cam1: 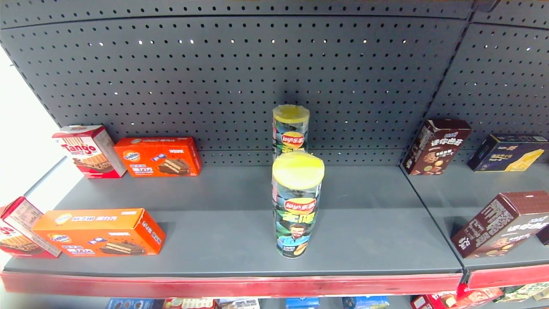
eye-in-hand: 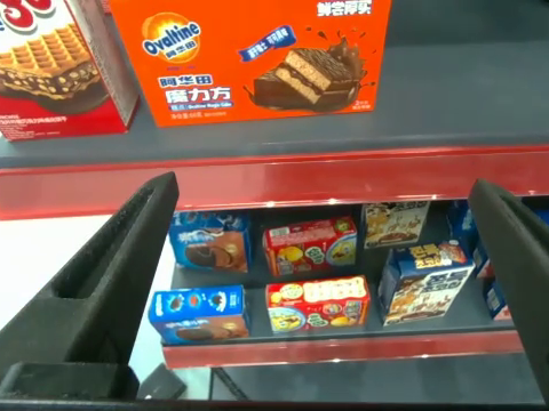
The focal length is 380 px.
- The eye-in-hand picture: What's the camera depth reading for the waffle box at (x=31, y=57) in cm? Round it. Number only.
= 24
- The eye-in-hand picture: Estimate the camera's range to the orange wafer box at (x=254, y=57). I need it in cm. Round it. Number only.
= 25
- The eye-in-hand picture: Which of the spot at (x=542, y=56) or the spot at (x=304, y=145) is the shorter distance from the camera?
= spot at (x=304, y=145)
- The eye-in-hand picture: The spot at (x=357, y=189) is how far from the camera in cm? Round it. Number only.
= 27
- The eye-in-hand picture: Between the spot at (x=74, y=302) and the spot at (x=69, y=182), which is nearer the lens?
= spot at (x=74, y=302)
